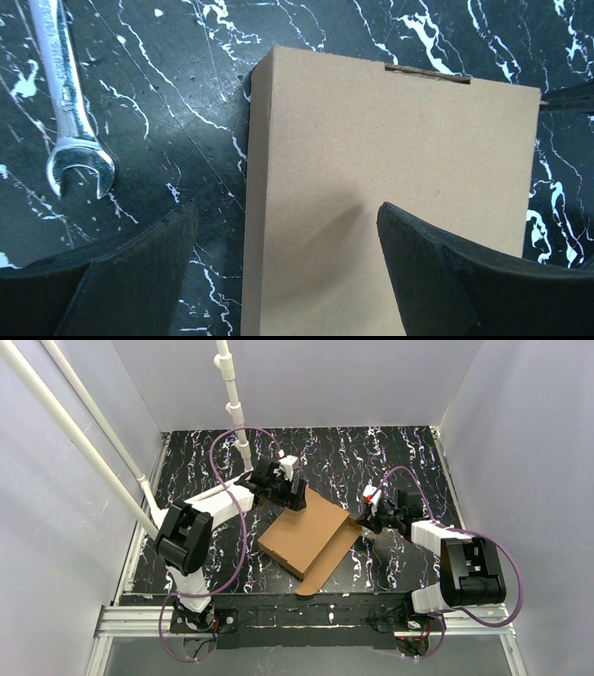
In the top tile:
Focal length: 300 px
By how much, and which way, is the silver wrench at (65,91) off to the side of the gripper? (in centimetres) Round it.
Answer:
left 12 cm
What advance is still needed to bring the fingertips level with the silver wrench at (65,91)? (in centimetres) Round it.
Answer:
6 cm
